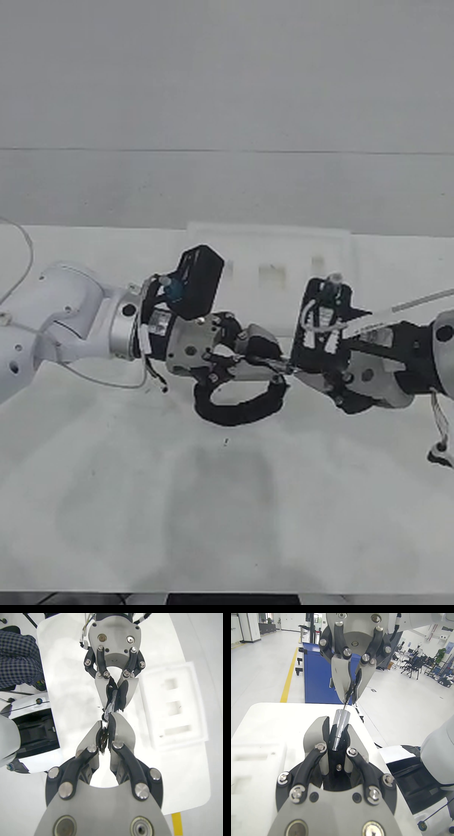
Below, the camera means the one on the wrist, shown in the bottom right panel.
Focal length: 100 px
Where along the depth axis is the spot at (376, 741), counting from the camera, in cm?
It's 144 centimetres away.
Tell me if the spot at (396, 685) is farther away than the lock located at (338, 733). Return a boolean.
True
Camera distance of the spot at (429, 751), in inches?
Its depth is about 16 inches.
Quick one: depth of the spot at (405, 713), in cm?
220 centimetres or so.
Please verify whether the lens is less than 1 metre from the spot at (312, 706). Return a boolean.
True
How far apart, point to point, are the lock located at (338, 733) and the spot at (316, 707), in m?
roughly 0.53 metres
